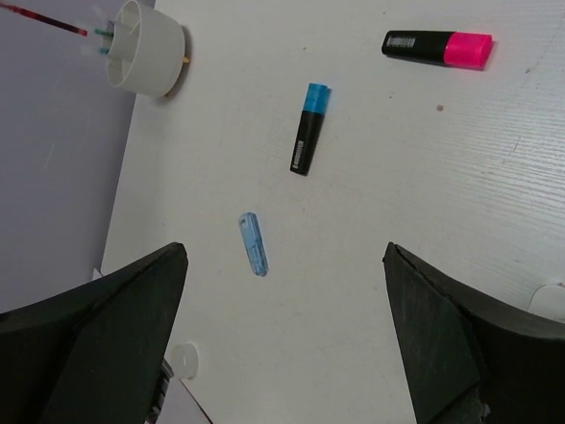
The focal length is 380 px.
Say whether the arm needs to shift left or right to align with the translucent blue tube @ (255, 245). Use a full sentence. In this image, the translucent blue tube @ (255, 245) sits on the gripper's left.
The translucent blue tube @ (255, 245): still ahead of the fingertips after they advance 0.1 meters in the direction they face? yep
